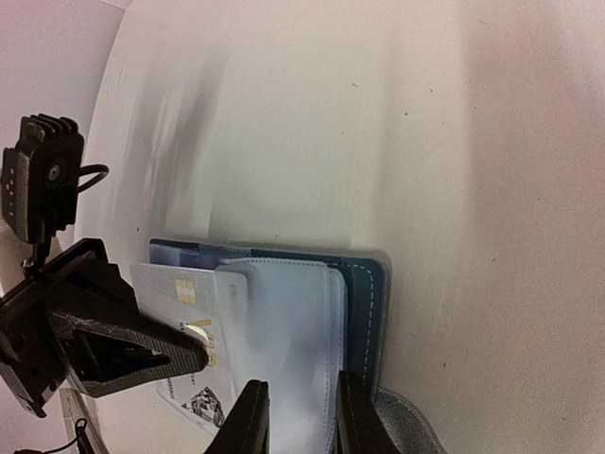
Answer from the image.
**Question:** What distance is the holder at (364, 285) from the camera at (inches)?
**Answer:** Estimated at 3.8 inches.

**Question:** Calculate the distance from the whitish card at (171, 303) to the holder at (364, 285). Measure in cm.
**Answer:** Best guess: 8.6 centimeters.

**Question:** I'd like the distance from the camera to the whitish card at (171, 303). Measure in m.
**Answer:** It's about 0.134 meters away.

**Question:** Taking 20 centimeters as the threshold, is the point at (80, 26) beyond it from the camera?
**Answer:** Yes.

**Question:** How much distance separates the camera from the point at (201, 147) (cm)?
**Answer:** About 17.7 centimeters from the camera.

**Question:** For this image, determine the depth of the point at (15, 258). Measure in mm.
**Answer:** 120 millimeters.

